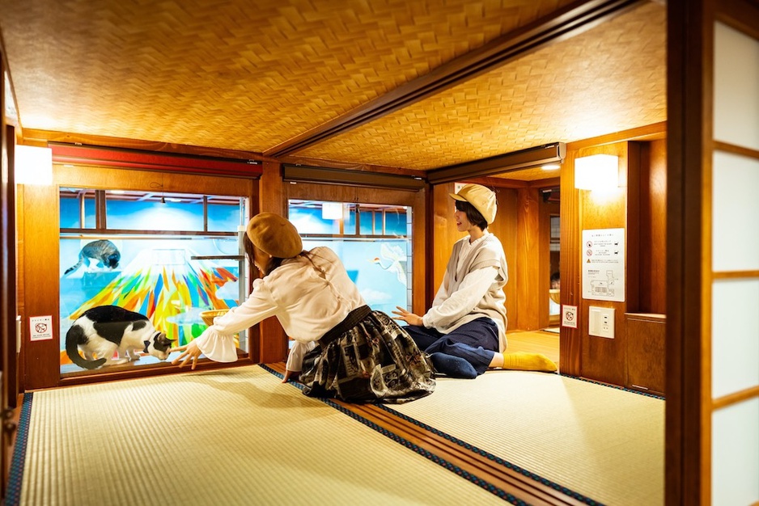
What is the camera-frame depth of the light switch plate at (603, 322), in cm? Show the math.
Edge pixels: (602, 307), (602, 337)
Real size across the line of sight ≈ 20.8 cm
Size in the image = 337 − 307 = 30 px
Focal length ≈ 500 px
Depth = focal length × real size ÷ size in the image = 500 × 20.8 ÷ 30 = 346.7 cm
